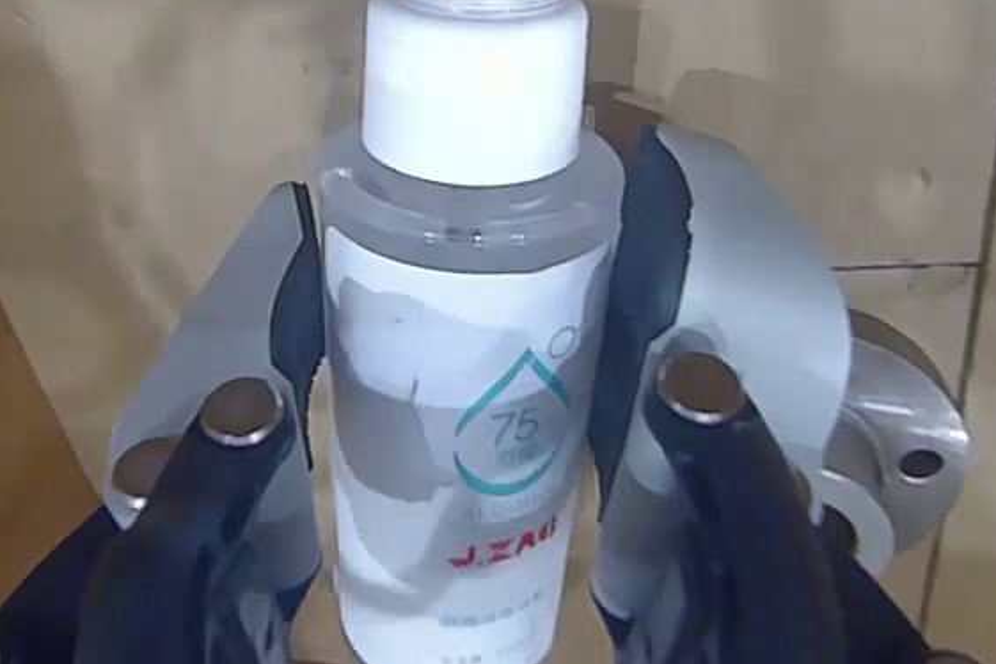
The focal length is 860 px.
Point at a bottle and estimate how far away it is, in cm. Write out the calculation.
Position in the image: (466, 201)
Opposite edges: (324, 223), (616, 209)
Apparent span = √((616 − 324)² + (223 − 209)²) = 292 px
Real span ≈ 3.6 cm
Distance from the camera = focal length × real span / apparent span = 860 × 3.6 / 292 = 10.6 cm
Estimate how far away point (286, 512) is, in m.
0.086
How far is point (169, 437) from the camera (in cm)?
8.8
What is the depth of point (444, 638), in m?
0.137
